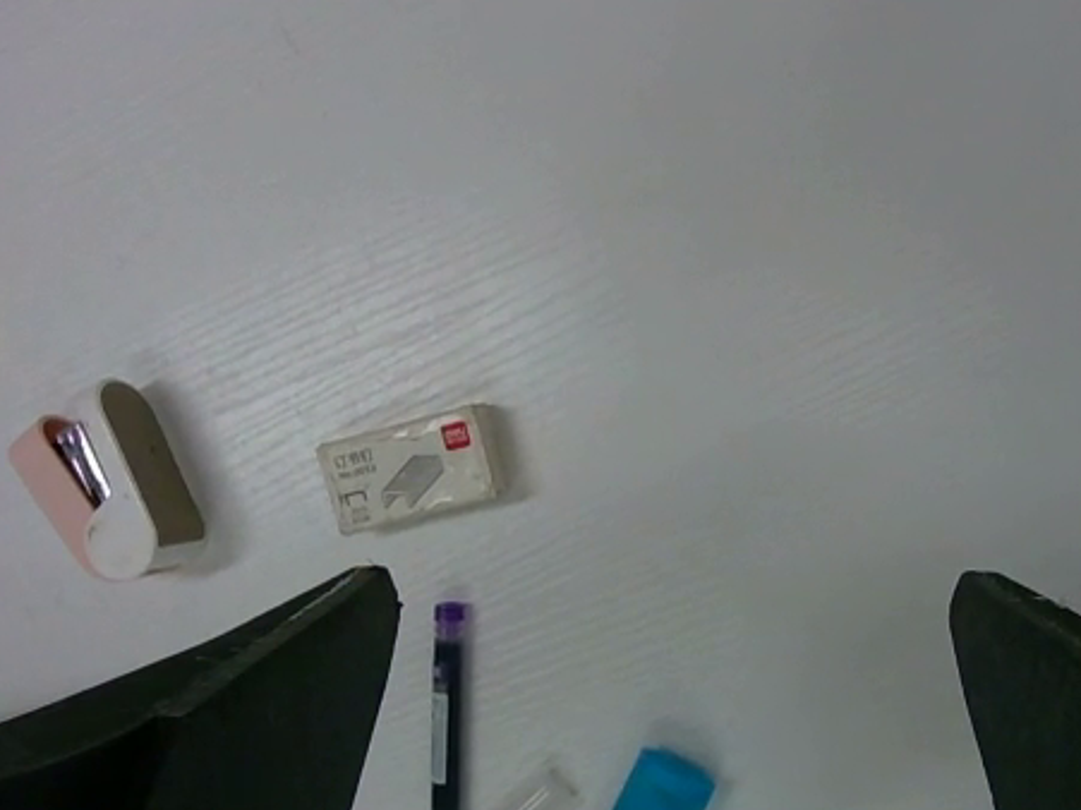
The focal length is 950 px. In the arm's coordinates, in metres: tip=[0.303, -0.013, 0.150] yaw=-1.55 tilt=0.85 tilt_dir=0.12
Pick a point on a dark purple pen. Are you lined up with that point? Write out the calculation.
Dark purple pen: pixel (449, 612)
Going straight down, the gripper lands at: (733, 520)
Error right in the picture ≈ -0.092 m
Error up in the picture ≈ -0.030 m
Picture right, in the arm's axes = (cos(yaw), sin(yaw)) = (cos(-1.55), sin(-1.55)) = (0.021, -1.000)
Picture up, in the arm's axes = (-sin(yaw), cos(yaw)) = (1.000, 0.021)
Move = error right * picture right + error up * picture up = -0.092 * (0.021, -1.000) + (-0.030) * (1.000, 0.021) = (-0.032, 0.091) m
Target = tip + move = (0.303, -0.013) + (-0.032, 0.091) = (0.271, 0.078) m
Length of the move = sqrt((-0.032)^2 + 0.091^2) = 0.096 m
Lined up (within 0.02 m)? 0.096 >= 0.02, so no
